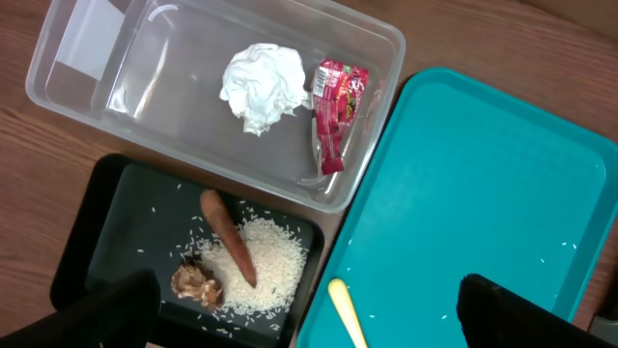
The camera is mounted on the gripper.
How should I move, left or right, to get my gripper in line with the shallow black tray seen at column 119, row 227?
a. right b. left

b

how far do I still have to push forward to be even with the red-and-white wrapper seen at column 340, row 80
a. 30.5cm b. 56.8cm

a

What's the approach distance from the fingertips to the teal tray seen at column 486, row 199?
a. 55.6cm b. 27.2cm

b

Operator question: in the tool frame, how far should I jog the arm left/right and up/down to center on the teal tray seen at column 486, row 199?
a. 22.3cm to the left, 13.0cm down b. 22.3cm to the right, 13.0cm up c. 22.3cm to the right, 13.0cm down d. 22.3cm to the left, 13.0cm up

c

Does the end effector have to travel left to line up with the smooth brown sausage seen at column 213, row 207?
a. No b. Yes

b

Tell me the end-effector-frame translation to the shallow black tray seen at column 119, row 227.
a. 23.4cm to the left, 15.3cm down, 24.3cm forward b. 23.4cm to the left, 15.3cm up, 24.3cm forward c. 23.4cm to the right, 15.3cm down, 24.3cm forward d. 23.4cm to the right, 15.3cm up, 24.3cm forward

a

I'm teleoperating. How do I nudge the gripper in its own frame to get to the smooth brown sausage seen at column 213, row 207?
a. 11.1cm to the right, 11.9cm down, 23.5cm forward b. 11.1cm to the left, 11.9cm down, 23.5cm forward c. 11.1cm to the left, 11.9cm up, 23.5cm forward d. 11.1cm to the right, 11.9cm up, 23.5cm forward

b

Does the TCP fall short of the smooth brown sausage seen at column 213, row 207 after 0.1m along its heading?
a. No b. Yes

b

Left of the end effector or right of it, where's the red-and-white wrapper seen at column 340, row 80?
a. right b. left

a

